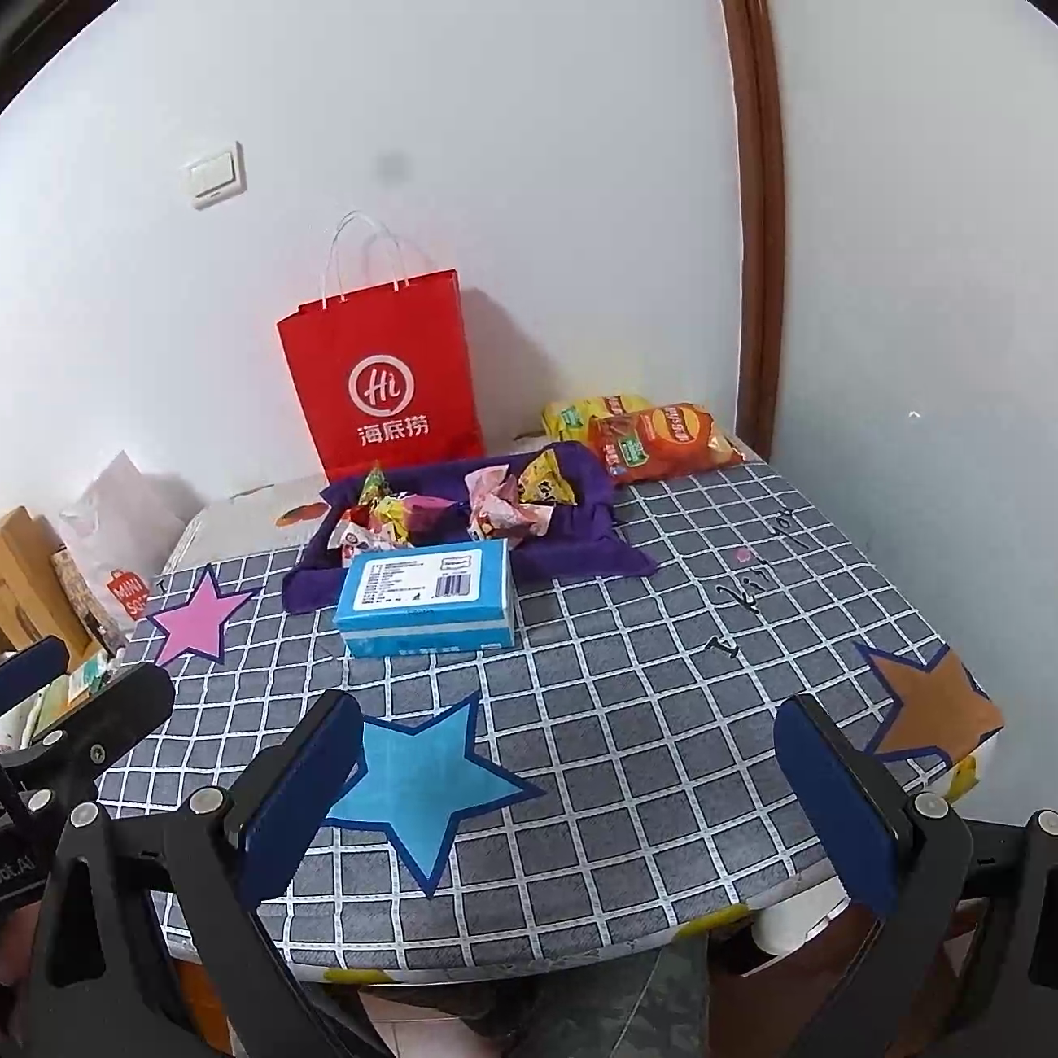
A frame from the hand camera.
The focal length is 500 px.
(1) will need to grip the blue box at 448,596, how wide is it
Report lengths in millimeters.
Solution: 98 mm
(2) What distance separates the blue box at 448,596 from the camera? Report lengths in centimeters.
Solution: 41.1 cm
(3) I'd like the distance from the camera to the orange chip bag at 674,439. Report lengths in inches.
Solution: 24.7 in
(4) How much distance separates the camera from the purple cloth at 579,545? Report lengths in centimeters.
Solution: 48.8 cm
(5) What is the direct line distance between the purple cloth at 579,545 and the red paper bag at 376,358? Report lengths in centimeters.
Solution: 34.3 cm
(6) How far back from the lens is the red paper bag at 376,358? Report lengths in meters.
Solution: 0.548 m
